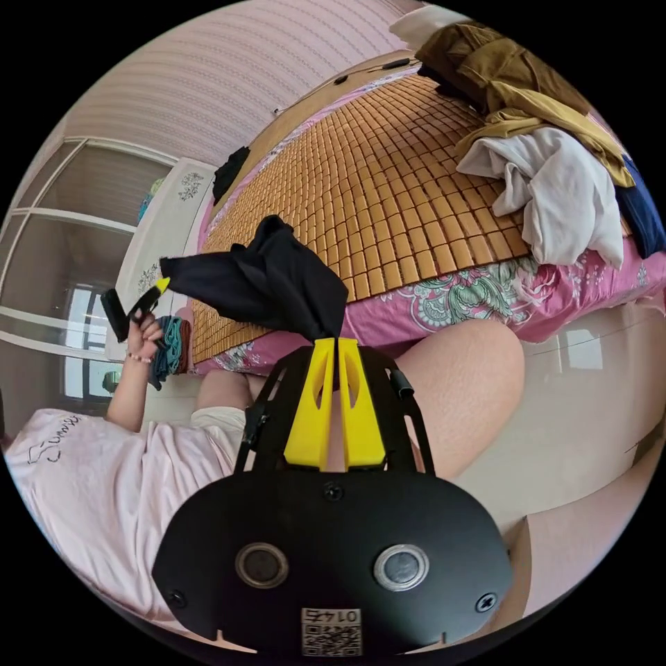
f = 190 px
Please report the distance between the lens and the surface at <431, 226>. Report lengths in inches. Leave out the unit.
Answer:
9.0
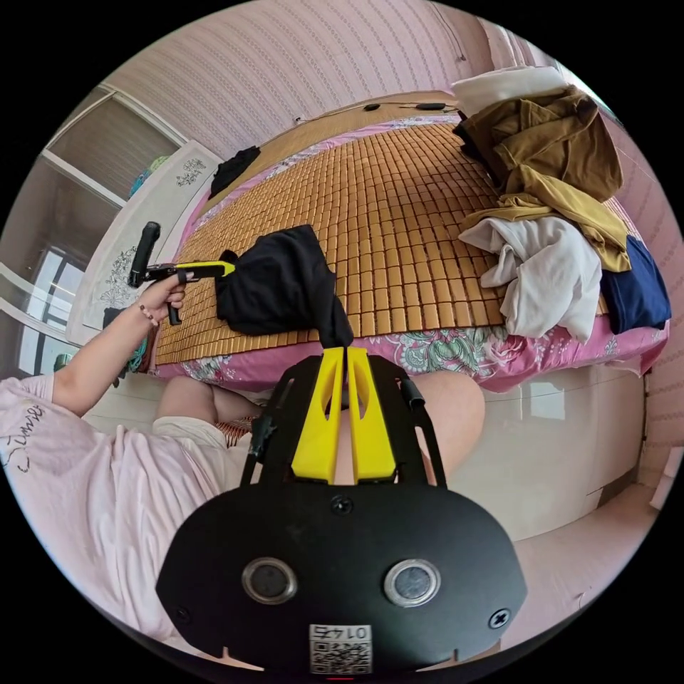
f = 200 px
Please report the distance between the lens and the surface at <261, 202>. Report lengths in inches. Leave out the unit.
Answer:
25.3
